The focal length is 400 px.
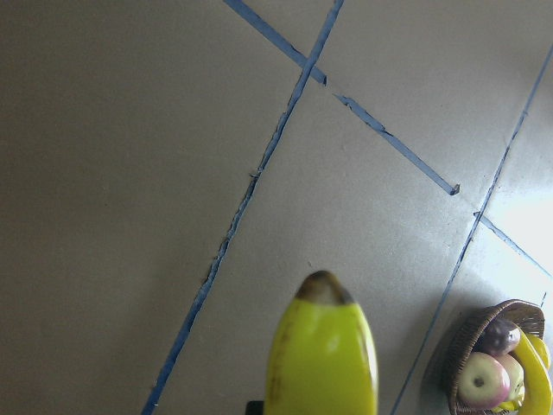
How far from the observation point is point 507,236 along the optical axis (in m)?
0.68

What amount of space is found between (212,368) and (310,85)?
28.1 cm

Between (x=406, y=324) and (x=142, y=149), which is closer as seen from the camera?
(x=142, y=149)

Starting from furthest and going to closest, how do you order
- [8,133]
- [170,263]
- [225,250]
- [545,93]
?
[545,93], [225,250], [170,263], [8,133]

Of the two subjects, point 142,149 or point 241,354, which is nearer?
point 142,149

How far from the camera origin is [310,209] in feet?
1.33

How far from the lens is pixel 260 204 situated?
1.207 feet

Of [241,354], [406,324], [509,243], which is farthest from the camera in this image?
[509,243]

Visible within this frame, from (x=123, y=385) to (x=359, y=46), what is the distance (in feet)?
1.23

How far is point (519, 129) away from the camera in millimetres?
618

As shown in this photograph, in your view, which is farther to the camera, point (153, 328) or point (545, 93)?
point (545, 93)

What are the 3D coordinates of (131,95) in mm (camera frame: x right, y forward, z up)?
(-102, 282, 80)

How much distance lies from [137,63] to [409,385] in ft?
1.86

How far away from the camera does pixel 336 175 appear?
1.364ft

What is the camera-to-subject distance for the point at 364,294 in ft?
1.60

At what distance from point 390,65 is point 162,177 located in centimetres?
27.0

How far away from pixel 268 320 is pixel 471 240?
37.2cm

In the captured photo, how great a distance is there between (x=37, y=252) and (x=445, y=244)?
499mm

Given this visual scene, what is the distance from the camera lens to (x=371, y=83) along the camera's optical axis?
413 mm

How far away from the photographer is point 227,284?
367 mm

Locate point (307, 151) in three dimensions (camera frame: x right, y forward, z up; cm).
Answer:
(2.9, 38.5, 5.6)

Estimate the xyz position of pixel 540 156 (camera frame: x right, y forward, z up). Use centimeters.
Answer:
(44.9, 68.2, 9.1)

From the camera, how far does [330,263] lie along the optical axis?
44.1cm
